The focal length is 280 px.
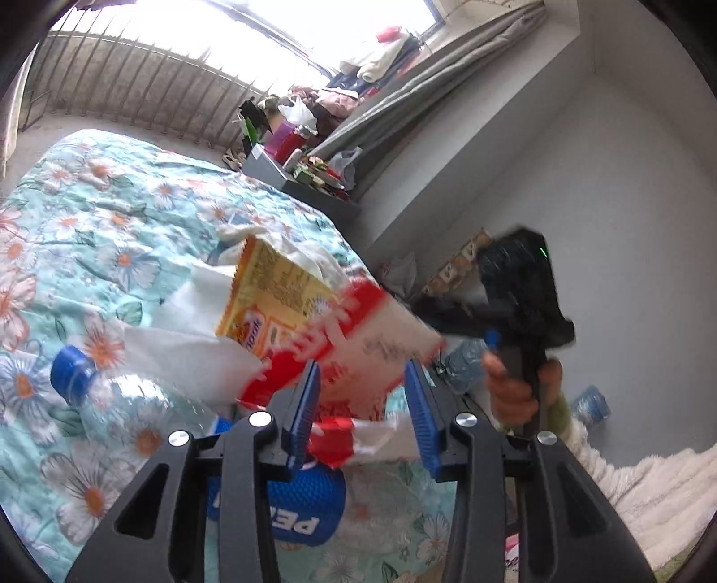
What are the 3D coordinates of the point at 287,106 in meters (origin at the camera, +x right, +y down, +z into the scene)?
(-0.401, -1.100, 1.228)

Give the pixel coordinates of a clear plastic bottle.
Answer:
(117, 399)

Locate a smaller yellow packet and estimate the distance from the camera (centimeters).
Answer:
[274,292], 18.5 centimeters

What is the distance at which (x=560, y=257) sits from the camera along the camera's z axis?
1420mm

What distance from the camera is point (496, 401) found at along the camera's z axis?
0.227m

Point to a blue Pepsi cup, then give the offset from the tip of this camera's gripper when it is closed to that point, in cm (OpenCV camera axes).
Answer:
(296, 511), offset (-3.1, 6.9, -2.5)

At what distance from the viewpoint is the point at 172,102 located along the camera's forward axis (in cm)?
122.8

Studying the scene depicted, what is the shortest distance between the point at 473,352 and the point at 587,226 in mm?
1161

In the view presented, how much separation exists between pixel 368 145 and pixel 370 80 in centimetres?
66.7

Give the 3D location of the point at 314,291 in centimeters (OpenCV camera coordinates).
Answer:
(-3.2, -0.8, 20.0)

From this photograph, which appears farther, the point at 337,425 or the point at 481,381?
the point at 481,381

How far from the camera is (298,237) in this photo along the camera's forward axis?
40.3cm

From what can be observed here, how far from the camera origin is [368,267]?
1.676m

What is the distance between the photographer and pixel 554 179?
1.402 meters

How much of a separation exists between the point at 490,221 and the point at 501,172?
38.8 cm

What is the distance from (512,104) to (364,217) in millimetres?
1145

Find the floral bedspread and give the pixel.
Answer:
(112,215)

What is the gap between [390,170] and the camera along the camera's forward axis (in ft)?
4.802

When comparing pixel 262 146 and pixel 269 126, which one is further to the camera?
pixel 269 126

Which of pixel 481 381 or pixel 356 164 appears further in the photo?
pixel 481 381

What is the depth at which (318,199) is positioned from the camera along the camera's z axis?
1.153 metres
